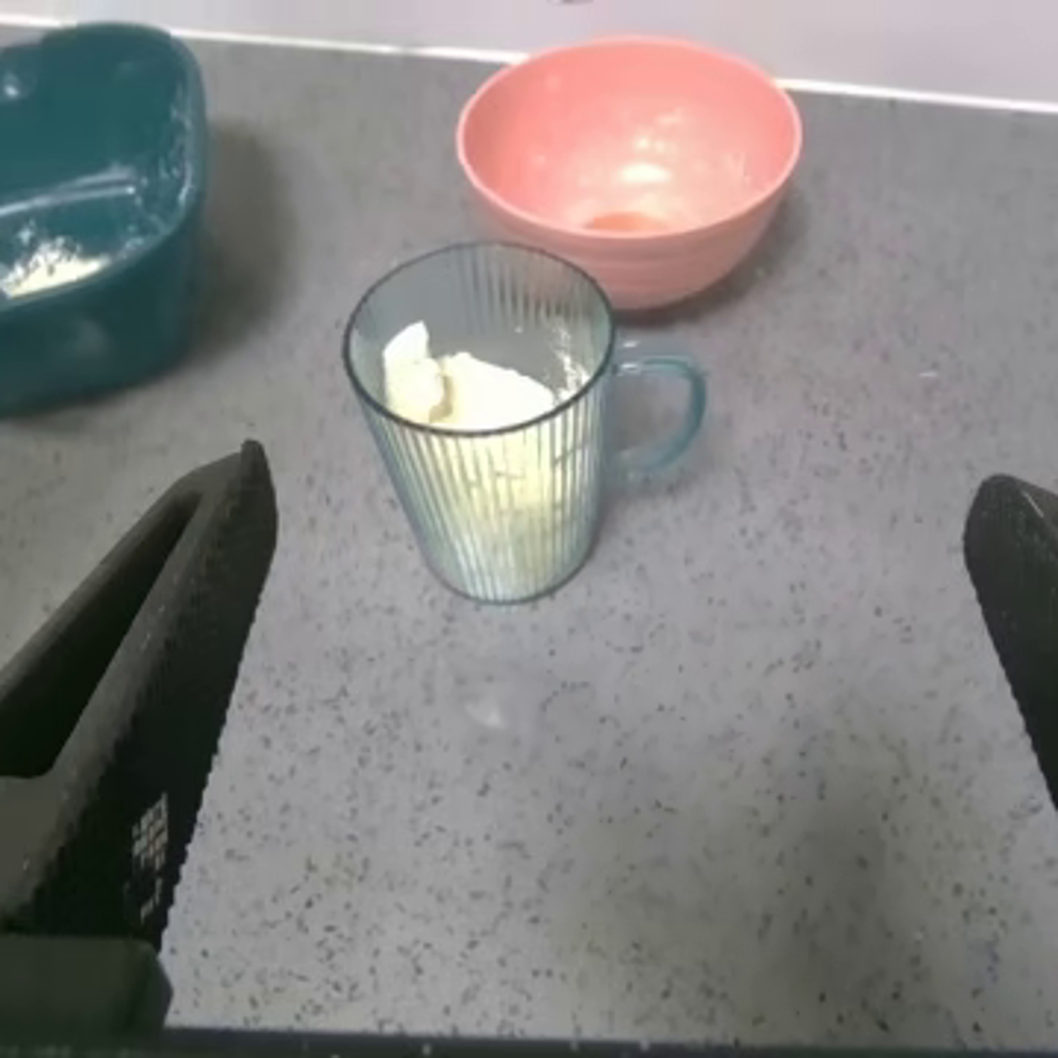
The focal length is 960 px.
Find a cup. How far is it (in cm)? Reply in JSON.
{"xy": [498, 480], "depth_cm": 29.3}
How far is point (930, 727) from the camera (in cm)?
33.0
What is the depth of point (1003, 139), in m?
0.515
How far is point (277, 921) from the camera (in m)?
0.306
